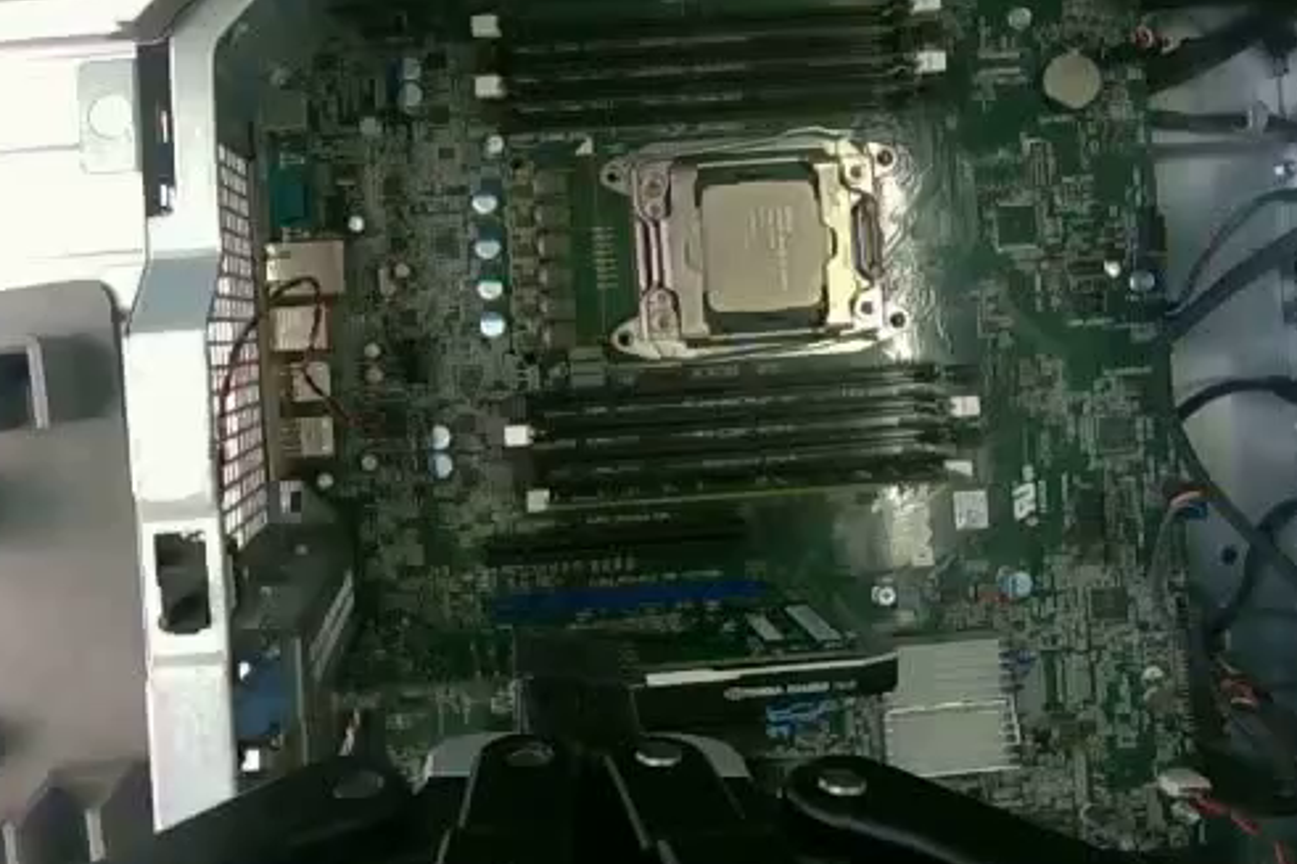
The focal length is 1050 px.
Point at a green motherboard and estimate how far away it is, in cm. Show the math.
Pixel: (550, 466)
Edge pixels: (285, 449), (1161, 405)
Apparent span = sqrt((1161 - 285)^2 + (449 - 405)^2) = 877 px
Actual span ≈ 30.0 cm
Depth = focal length * actual span / apparent span = 1050 * 30.0 / 877 = 35.9 cm
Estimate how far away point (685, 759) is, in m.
0.119
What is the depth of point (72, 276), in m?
0.372
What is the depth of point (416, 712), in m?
0.346
